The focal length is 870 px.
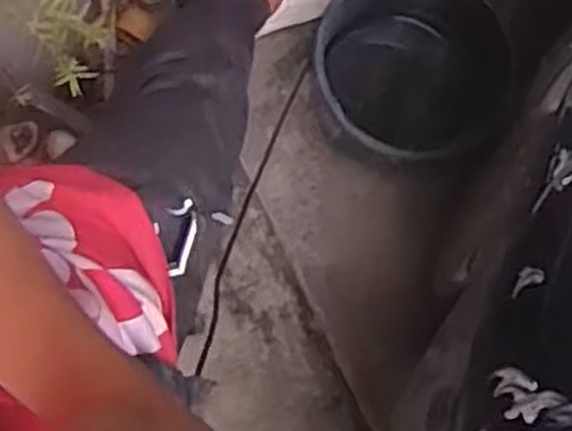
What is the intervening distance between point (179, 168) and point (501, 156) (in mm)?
528

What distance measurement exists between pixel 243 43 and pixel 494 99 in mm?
374

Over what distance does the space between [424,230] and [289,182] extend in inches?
8.33

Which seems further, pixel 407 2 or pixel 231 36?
pixel 407 2

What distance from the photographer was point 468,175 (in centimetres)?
120.3

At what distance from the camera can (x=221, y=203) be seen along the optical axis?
76.3 cm

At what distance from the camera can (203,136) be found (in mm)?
798

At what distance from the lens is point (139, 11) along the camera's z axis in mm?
1233

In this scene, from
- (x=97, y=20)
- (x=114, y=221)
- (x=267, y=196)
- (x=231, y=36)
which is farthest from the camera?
(x=267, y=196)

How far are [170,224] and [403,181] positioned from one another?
2.049 ft

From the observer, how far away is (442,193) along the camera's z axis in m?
1.237

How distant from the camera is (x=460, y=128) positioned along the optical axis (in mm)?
1218

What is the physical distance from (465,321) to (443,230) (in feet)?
1.273

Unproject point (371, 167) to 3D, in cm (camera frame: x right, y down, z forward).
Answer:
(12.4, -7.0, 127.5)

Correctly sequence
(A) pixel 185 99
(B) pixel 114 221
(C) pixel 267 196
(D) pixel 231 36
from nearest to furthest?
(B) pixel 114 221, (A) pixel 185 99, (D) pixel 231 36, (C) pixel 267 196

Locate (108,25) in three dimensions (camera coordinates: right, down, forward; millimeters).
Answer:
(-246, -263, 1202)

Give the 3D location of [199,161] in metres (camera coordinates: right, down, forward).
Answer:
(-0.077, -0.047, 0.772)

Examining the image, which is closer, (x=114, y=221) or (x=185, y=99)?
(x=114, y=221)

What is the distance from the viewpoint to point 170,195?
2.316 ft

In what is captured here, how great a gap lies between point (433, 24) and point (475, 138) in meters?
0.190

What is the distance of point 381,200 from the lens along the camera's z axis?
1270mm

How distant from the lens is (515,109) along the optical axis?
1158mm

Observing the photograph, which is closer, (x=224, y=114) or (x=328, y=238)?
(x=224, y=114)
